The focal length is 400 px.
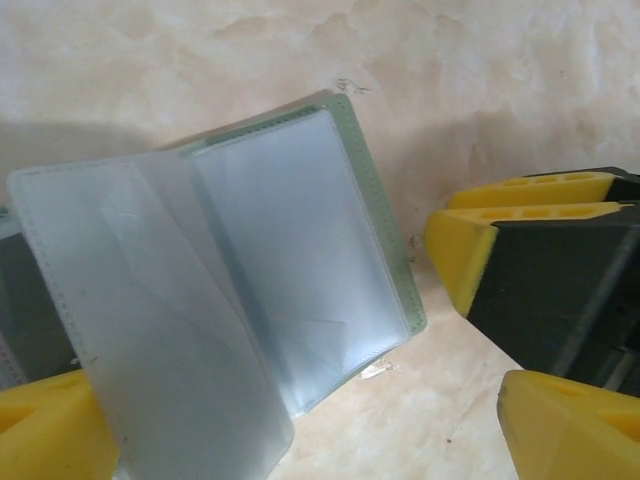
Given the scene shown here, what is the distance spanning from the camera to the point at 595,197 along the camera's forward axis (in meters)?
0.150

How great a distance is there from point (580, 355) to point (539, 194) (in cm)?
6.8

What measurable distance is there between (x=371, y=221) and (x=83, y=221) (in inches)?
4.08

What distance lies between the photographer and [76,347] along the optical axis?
0.255 feet

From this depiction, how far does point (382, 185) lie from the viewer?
6.57 inches

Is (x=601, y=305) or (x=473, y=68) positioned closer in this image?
(x=601, y=305)

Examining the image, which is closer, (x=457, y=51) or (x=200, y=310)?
(x=200, y=310)

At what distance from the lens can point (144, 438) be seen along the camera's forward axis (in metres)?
0.084

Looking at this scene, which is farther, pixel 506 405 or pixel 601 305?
pixel 601 305

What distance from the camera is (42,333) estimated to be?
105 mm

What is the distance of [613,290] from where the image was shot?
0.110 metres

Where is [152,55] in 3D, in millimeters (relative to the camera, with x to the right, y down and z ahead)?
(-53, -62, 128)

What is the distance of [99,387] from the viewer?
0.263 feet

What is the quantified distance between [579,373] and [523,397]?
0.182 ft

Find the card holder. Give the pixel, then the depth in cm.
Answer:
[271,260], 13.6 cm

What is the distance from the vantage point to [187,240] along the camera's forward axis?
0.350 ft

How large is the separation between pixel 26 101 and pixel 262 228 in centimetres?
7.8

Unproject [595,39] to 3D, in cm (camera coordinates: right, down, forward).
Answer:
(17.9, -13.0, 24.7)
